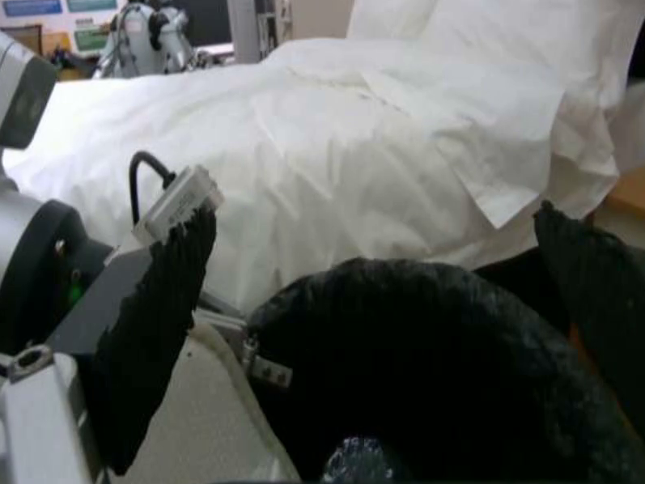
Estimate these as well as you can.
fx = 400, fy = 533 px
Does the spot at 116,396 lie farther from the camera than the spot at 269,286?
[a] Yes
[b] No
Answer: [b] No
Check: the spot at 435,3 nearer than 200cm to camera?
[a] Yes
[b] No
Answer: [a] Yes
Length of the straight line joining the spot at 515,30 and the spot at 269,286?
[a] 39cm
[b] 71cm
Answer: [b] 71cm
